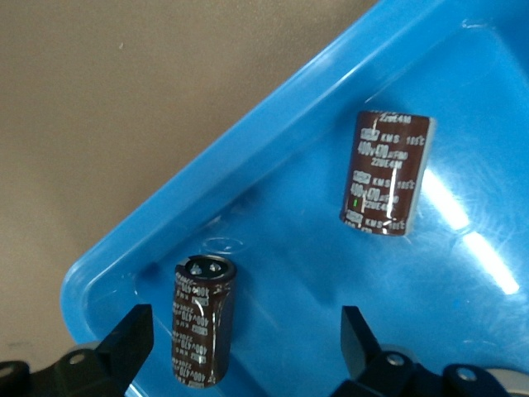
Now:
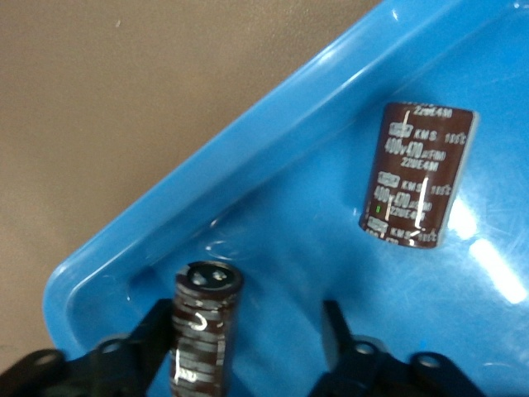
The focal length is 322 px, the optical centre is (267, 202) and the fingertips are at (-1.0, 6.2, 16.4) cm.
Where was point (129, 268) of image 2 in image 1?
[136, 264]
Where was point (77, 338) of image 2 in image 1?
[92, 330]
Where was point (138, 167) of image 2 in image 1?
[142, 173]
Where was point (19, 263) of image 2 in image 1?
[33, 264]
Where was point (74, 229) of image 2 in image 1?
[85, 231]
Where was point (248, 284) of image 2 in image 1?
[241, 274]
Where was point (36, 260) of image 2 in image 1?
[50, 261]
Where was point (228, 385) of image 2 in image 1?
[226, 365]
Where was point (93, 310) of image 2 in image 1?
[106, 303]
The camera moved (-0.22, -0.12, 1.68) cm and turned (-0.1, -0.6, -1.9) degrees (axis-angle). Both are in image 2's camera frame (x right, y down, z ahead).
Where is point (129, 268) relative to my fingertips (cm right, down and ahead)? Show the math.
In image 1: (136, 264)
Lens distortion: small
Without the rotation = (136, 264) rotated by (0.1, 0.6, 1.9) degrees = (138, 259)
Shift in x = 138 − 129 = 9 px, too small to triangulate
Depth ≈ 14.6 cm
Right of the camera = (x − centre x) × depth / focal length = (129 − 267) × 14.6 / 322 = -6.3 cm
Down from the camera = (y − centre y) × depth / focal length = (268 − 202) × 14.6 / 322 = 3.0 cm
Offset = (right, down, depth) − fingertips = (-6.3, 3.0, 14.6) − (-1.0, 6.2, 16.4) = (-5.3, -3.2, -1.8) cm
Between the fingers? no
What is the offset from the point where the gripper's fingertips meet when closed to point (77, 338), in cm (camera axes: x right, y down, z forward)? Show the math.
In image 1: (92, 330)
Lens distortion: small
Without the rotation = (92, 330) rotated by (0.1, 0.6, 1.9) degrees = (92, 323)
Shift in x = 92 − 77 = 15 px
Pixels from centre = 92 − 267 = -175 px
Depth = (focal length × move right − pixels from centre × move ahead) / shift = (322 × (-0.22) − (-175) × 1.68) / 15 = (-70.84 − (-294)) / 15 = 223.16 / 15 = 14.9 cm
Right of the camera ≈ -8.9 cm
Down from the camera ≈ 6.4 cm
Offset = (right, down, depth) − fingertips = (-8.9, 6.4, 14.9) − (-1.0, 6.2, 16.4) = (-7.9, 0.2, -1.5) cm
Between the fingers? no
